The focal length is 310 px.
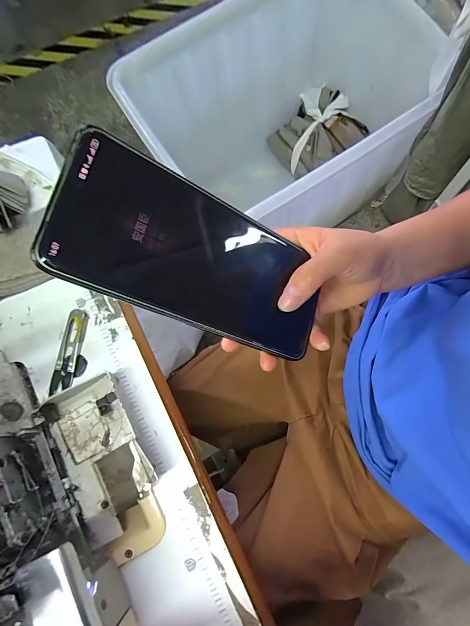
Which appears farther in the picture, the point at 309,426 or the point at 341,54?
the point at 341,54

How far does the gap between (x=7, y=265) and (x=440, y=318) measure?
0.459 meters

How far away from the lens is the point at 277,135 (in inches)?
50.39

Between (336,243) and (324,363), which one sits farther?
(324,363)

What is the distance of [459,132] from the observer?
0.756 m

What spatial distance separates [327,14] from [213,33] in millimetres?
303

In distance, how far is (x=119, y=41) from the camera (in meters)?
1.613

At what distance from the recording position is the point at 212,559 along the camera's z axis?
10.57 inches

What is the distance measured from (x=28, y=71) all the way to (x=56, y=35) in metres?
0.271

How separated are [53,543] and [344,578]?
36.4 cm

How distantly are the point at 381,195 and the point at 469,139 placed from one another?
44.4 centimetres

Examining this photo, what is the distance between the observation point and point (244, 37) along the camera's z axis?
968 mm

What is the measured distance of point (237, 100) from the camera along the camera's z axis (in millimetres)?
1159

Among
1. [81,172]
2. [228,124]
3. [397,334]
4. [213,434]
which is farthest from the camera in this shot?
[228,124]

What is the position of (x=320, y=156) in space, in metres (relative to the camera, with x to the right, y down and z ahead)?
(0.308, -0.519, 1.126)

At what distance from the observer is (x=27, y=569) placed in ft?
0.642

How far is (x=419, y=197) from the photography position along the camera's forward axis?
93.9 cm

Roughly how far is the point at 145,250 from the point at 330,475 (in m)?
0.382

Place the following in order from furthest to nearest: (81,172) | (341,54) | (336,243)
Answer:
(341,54), (336,243), (81,172)

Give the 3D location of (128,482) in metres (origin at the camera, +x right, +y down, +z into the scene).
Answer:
(-0.096, 0.160, 0.272)

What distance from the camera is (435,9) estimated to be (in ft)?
2.902

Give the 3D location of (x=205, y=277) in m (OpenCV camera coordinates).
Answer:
(-0.016, -0.018, 0.192)

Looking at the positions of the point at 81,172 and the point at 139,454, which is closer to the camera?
the point at 81,172
